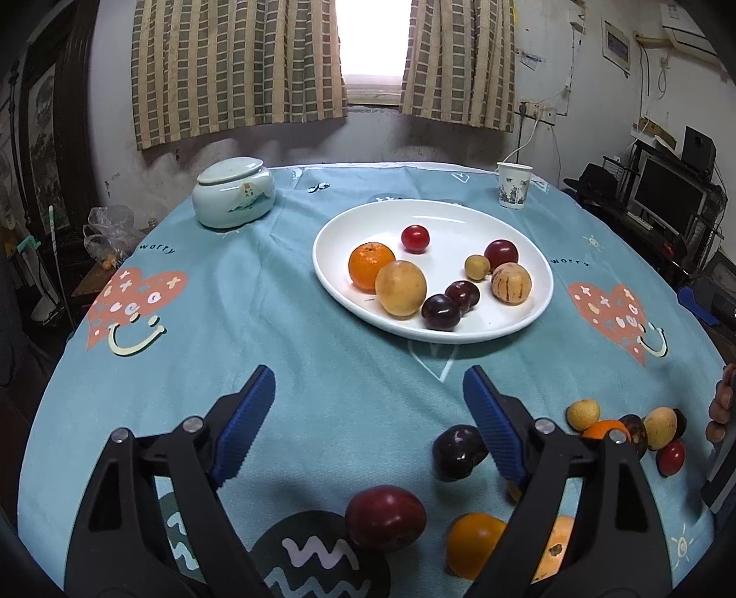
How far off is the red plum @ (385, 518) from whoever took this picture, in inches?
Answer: Somewhere near 4 in.
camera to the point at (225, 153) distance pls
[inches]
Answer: Looks like 37 in.
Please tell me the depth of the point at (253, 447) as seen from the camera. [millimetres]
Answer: The depth is 149 mm.
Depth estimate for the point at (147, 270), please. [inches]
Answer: The depth is 11 in.
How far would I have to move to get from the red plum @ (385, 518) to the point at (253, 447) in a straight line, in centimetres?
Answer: About 10 cm, straight-line.
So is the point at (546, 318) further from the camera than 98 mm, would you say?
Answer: yes
